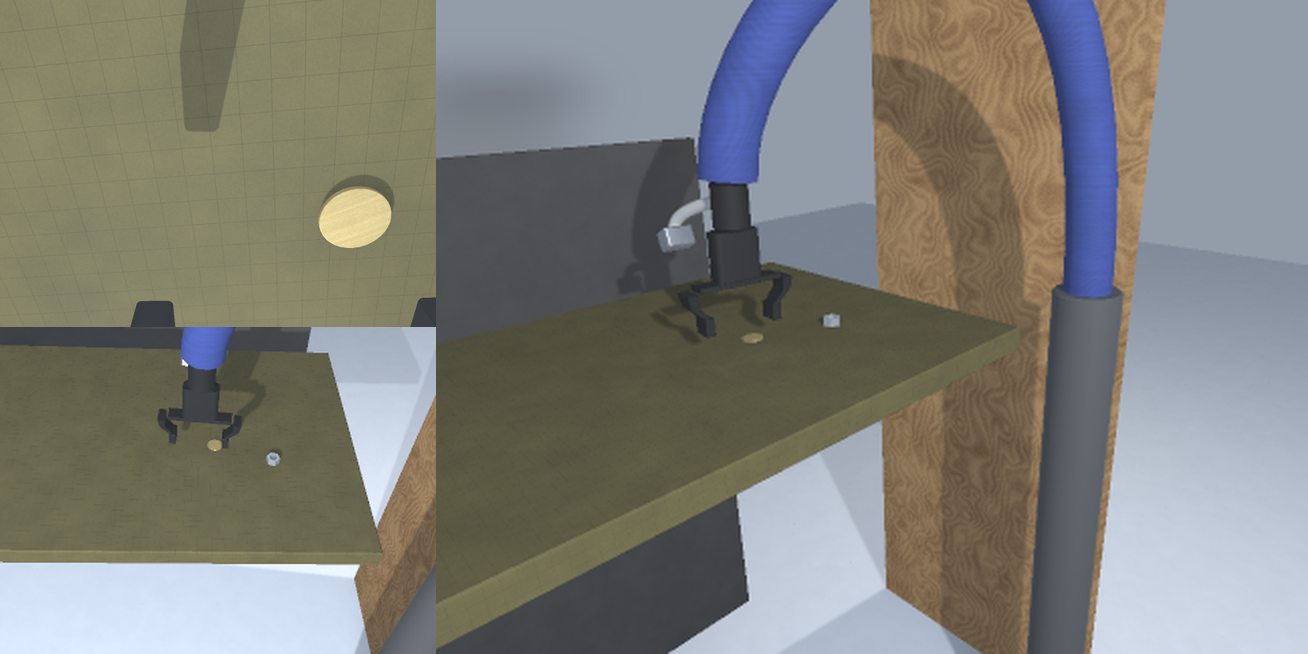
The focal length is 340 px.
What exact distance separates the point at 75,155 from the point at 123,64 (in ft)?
0.119

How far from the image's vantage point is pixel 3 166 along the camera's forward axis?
11.8 cm

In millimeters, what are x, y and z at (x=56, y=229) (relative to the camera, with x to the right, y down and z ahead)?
(-61, 25, 129)

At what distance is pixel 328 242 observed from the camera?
5.06 inches

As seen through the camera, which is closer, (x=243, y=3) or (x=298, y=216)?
(x=243, y=3)

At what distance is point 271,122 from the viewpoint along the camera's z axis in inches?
4.31

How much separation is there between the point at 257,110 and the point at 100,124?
0.051m

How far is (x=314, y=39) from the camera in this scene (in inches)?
3.89

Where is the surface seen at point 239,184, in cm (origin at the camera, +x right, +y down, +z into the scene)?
(0.8, 0.8, 11.9)

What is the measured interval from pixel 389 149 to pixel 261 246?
57 mm

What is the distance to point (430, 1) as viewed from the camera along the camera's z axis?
0.094 m

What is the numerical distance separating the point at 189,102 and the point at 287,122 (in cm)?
3.2

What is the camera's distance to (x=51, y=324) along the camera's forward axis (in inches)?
5.93

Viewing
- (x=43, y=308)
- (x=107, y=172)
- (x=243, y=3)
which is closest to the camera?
(x=243, y=3)

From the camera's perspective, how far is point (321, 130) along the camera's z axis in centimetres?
11.0

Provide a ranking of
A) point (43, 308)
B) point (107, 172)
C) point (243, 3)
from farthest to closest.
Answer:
point (43, 308)
point (107, 172)
point (243, 3)

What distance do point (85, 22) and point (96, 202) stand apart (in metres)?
0.061

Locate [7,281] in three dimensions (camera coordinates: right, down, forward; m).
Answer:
(-0.087, 0.049, 0.140)

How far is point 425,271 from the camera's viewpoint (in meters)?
0.133

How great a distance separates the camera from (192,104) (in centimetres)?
10.8

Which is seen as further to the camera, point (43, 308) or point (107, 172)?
point (43, 308)

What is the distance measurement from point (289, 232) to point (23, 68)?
0.344 feet
